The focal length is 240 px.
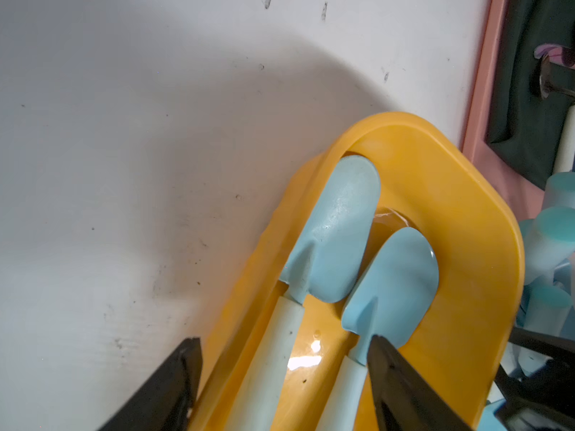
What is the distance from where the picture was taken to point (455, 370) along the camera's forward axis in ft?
0.54

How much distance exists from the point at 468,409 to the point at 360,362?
0.07 meters

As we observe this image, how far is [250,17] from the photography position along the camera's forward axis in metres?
0.14

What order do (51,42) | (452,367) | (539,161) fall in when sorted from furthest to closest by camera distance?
(539,161) > (452,367) > (51,42)

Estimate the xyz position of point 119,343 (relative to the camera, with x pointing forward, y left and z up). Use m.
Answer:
(0.133, 0.092, -0.066)

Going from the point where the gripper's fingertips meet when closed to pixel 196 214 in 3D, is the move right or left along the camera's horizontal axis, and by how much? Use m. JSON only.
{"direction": "left", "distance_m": 0.053}

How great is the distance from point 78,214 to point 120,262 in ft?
0.10

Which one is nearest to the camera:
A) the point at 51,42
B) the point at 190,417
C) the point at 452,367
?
the point at 190,417

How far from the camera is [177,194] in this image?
0.14 m

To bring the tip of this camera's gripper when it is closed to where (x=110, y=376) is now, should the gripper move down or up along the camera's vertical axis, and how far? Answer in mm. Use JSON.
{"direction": "down", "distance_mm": 34}

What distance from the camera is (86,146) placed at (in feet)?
0.40

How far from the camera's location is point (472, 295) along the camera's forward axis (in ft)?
0.55

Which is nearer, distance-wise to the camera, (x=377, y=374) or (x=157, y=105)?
(x=377, y=374)

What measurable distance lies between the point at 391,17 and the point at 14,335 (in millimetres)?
295

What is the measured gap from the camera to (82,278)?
12.5 centimetres

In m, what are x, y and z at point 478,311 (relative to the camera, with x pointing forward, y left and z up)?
(0.164, -0.127, -0.060)

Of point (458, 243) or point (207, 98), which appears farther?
point (458, 243)

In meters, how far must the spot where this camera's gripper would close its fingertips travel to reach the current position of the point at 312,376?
0.10

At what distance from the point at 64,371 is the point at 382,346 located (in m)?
0.16

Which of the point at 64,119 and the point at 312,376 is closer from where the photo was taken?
the point at 64,119

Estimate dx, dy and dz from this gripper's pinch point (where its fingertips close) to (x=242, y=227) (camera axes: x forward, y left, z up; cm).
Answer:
(5.7, 2.8, 4.1)

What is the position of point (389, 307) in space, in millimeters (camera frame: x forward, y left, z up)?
(178, -74, -62)

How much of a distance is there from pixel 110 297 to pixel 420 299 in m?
0.20

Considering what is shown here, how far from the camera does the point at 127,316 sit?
134mm

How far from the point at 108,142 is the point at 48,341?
99 millimetres

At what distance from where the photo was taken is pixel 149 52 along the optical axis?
127 mm

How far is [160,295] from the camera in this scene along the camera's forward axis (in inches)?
5.46
